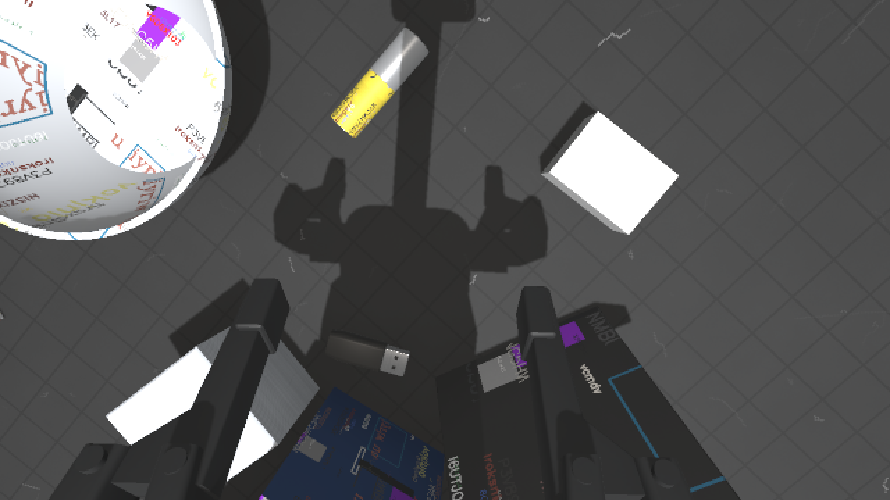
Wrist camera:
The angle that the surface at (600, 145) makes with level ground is 0 degrees.
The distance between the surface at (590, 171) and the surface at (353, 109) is 4.1 in.
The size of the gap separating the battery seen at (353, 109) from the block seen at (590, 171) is 2.9 in.
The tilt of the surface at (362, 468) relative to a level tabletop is 90 degrees.
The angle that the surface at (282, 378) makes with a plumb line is 0 degrees.
